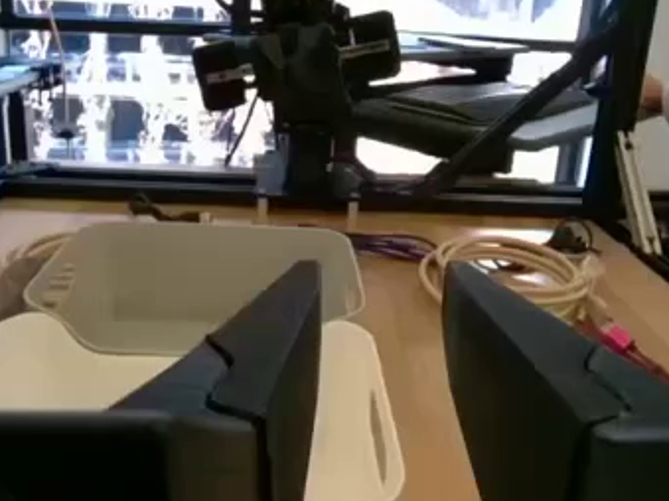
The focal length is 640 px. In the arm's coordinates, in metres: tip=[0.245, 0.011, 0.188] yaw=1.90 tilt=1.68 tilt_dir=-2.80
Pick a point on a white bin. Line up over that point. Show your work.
White bin: at (34, 371)
Spot straight below the gripper: below the picture
Gap right in the picture ~ -0.152 m
Gap up in the picture ~ 0.195 m
Picture right, in the arm's axes = (cos(yaw), sin(yaw)) = (cos(1.90), sin(1.90)) = (-0.323, 0.946)
Picture up, in the arm's axes = (-sin(yaw), cos(yaw)) = (-0.946, -0.323)
Move = gap right * picture right + gap up * picture up = -0.152 * (-0.323, 0.946) + 0.195 * (-0.946, -0.323) = (-0.135, -0.207) m
New position = tip + move = (0.245, 0.011) + (-0.135, -0.207) = (0.110, -0.196) m
Length of the move = sqrt((-0.135)**2 + (-0.207)**2) = 0.247 m
Lined up before moving (within 0.02 m)? 0.247 >= 0.02, so no
